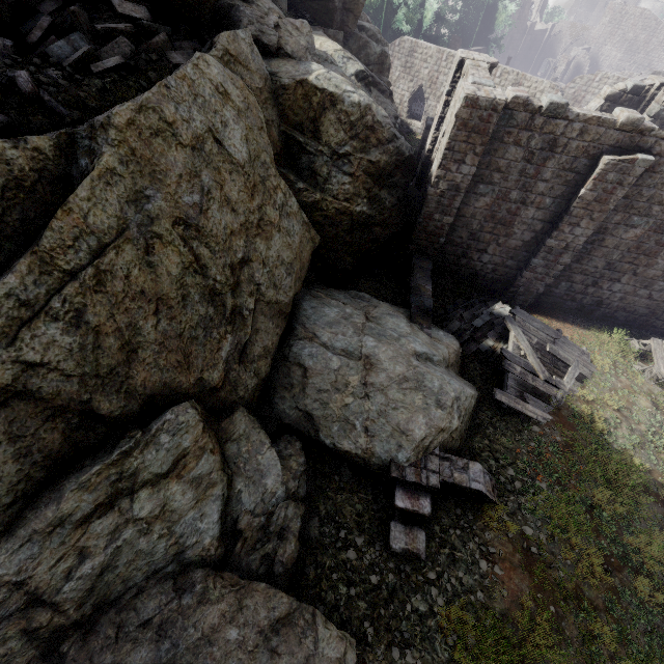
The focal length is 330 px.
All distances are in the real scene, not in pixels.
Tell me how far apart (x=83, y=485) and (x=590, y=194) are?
16041mm

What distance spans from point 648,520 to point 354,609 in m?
8.83

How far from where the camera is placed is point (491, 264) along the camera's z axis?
14820 millimetres

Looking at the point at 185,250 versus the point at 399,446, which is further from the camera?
the point at 399,446

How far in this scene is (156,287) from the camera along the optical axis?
6.47m

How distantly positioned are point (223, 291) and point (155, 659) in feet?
21.7

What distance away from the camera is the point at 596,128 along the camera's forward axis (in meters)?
10.5

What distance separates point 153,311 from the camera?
6387 millimetres

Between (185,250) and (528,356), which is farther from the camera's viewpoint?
(528,356)

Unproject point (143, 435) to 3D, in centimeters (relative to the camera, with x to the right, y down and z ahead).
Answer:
(-336, 184, 592)

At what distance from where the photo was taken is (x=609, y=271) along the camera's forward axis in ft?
45.7

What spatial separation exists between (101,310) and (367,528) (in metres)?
7.54

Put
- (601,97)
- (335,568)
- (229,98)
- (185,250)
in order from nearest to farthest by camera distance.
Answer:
1. (185,250)
2. (335,568)
3. (229,98)
4. (601,97)

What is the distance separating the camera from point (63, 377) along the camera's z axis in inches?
204

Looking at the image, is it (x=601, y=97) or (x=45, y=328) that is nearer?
(x=45, y=328)

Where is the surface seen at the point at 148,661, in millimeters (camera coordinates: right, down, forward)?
(-2788, 5015, 5055)

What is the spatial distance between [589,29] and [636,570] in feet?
301

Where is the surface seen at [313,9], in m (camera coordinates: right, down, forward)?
(-0.85, -15.06, 15.52)

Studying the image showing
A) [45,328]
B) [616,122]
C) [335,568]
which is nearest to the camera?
[45,328]

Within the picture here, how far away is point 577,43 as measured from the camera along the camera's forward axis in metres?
64.0

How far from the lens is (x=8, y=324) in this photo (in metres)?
4.72

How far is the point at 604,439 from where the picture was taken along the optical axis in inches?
434

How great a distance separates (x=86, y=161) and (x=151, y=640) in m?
7.98
